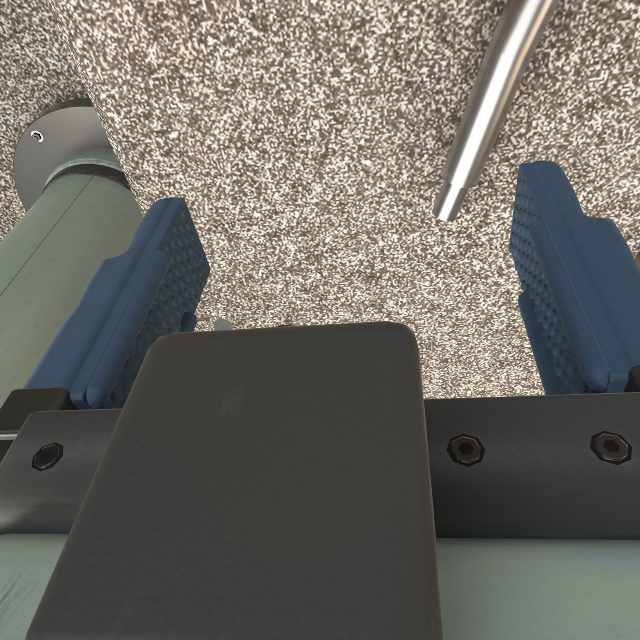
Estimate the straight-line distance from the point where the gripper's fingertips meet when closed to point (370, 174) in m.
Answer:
0.18

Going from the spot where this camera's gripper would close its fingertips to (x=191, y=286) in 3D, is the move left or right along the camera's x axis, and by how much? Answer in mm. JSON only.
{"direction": "left", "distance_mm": 47}

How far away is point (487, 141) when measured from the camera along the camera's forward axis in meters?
0.27

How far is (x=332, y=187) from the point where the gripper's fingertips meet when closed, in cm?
18.7

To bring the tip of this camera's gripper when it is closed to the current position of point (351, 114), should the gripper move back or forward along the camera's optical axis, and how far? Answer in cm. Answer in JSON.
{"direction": "forward", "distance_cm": 14.4}

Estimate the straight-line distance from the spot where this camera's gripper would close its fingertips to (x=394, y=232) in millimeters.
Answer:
206

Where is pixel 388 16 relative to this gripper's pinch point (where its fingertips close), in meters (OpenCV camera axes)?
(0.026, -0.126, 0.108)

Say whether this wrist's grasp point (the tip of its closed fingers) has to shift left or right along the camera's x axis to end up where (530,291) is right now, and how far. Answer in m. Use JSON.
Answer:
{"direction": "right", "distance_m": 0.045}

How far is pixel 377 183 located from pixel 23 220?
0.88 meters

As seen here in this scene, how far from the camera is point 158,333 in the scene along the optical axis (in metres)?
0.13

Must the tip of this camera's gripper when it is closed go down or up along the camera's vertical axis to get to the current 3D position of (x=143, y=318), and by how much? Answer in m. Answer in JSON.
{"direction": "down", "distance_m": 0.029}

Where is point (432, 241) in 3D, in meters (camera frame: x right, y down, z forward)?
(0.078, -0.055, 0.357)

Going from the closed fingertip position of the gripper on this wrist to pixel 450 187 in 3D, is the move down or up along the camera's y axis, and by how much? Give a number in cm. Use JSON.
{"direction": "up", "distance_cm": 4.7}

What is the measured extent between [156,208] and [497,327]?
1.065ft

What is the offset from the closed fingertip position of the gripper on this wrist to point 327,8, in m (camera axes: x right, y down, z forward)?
(-0.005, -0.129, 0.107)

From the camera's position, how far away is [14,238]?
3.004 feet

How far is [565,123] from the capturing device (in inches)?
11.58

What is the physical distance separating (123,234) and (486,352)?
0.81 m

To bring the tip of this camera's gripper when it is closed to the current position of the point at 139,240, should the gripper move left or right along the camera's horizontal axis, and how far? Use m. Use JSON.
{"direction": "left", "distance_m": 0.057}

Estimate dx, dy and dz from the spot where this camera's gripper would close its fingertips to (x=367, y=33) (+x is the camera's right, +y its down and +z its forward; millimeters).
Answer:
(16, -120, 114)
